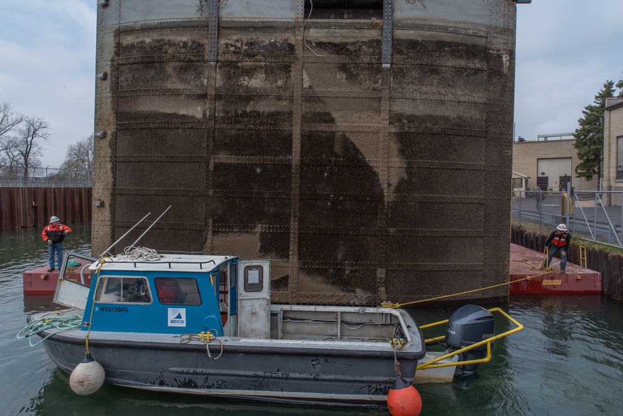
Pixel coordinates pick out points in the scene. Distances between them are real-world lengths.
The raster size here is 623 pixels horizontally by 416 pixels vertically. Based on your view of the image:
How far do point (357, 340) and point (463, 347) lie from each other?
5.88ft

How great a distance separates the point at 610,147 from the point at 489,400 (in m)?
29.8

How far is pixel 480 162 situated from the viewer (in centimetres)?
960

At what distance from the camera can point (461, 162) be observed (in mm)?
9508

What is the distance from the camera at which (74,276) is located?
10.9 meters

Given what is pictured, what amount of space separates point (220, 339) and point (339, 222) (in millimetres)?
3998

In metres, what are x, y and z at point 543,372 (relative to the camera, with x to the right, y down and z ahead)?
(3.92, 2.79, 7.36)

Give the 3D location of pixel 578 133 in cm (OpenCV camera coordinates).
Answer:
(2394, -668, 3903)

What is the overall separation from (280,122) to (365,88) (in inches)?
76.6

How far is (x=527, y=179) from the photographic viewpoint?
46.4 metres

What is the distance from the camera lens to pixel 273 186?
9.35 metres

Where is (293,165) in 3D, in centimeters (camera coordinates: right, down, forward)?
(-39, -90, 930)

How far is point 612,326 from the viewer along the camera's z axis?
31.2 ft

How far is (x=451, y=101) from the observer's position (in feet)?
31.1

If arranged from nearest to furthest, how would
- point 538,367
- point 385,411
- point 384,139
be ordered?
point 385,411 < point 538,367 < point 384,139

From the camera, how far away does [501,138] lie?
9.79 meters

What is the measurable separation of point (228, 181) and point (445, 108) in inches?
195

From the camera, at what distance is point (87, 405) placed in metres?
6.39

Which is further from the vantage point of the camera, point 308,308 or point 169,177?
point 169,177

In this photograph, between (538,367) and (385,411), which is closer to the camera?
(385,411)

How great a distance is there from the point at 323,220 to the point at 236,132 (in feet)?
8.75

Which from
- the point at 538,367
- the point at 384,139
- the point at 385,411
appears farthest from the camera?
the point at 384,139

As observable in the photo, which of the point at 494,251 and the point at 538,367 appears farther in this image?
the point at 494,251
